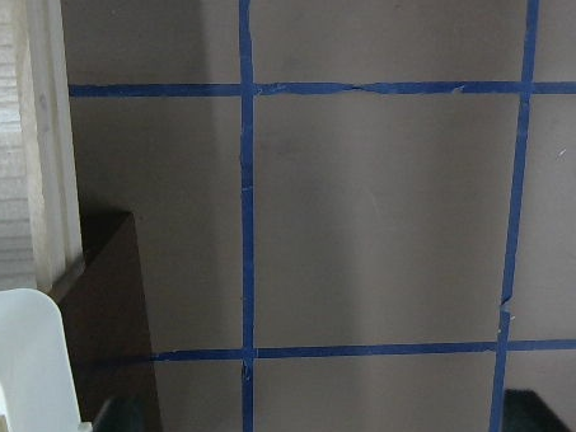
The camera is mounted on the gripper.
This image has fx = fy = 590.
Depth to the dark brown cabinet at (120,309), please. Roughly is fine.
43 cm
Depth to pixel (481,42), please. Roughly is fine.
49 cm
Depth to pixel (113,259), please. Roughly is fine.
43 cm
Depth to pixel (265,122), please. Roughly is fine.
49 cm
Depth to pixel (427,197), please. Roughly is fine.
52 cm
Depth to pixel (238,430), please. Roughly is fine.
56 cm
